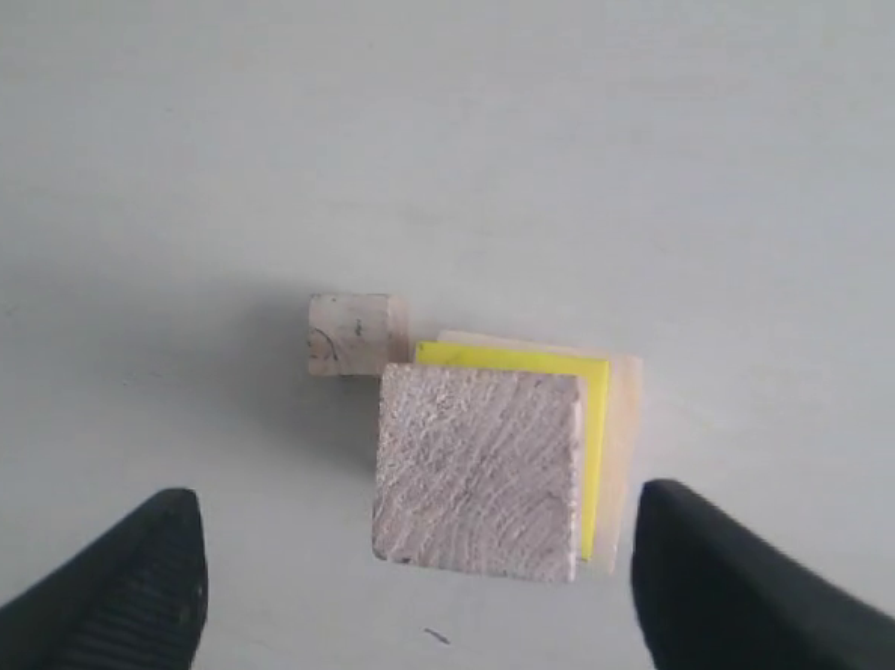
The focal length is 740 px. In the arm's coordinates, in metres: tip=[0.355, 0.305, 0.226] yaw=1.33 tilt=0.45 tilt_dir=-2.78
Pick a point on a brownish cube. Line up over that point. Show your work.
Brownish cube: at (482, 470)
Going straight down, the gripper lands at: (476, 474)
Error right in the picture ≈ 0.002 m
Error up in the picture ≈ 0.000 m
Picture right, in the arm's axes = (cos(yaw), sin(yaw)) = (cos(1.33), sin(1.33)) = (0.238, 0.971)
Picture up, in the arm's axes = (-sin(yaw), cos(yaw)) = (-0.971, 0.238)
Move = error right · picture right + error up · picture up = 0.002 · (0.238, 0.971) + 0.000 · (-0.971, 0.238) = (0.000, 0.002) m
New position = tip + move = (0.355, 0.305) + (0.000, 0.002) = (0.355, 0.307) m
Length of the move = √(0.000² + 0.002²) = 0.002 m
Lined up to begin with (within 0.02 m)? 0.002 < 0.02, so yes
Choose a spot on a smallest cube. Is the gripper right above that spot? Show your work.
Smallest cube: at (356, 331)
Going straight down, the gripper lands at: (476, 474)
Error right in the picture ≈ -0.084 m
Error up in the picture ≈ 0.034 m
Picture right, in the arm's axes = (cos(yaw), sin(yaw)) = (cos(1.33), sin(1.33)) = (0.238, 0.971)
Picture up, in the arm's axes = (-sin(yaw), cos(yaw)) = (-0.971, 0.238)
Move = error right · picture right + error up · picture up = -0.084 · (0.238, 0.971) + 0.034 · (-0.971, 0.238) = (-0.053, -0.073) m
New position = tip + move = (0.355, 0.305) + (-0.053, -0.073) = (0.302, 0.232) m
Length of the move = √((-0.053)² + (-0.073)²) = 0.090 m
Lined up (within 0.02 m)? 0.090 ≥ 0.02, so no
